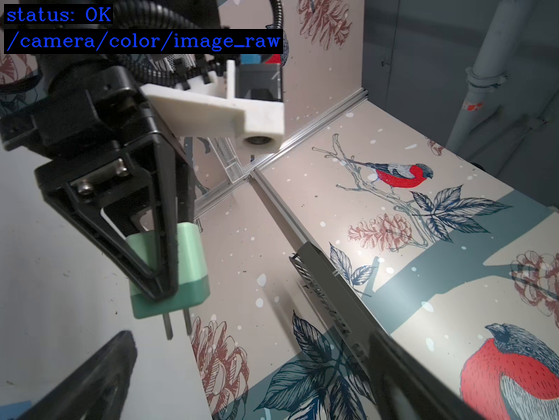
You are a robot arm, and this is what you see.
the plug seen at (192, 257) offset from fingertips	3.3 cm to the left, 0.1 cm up, 4.9 cm forward.
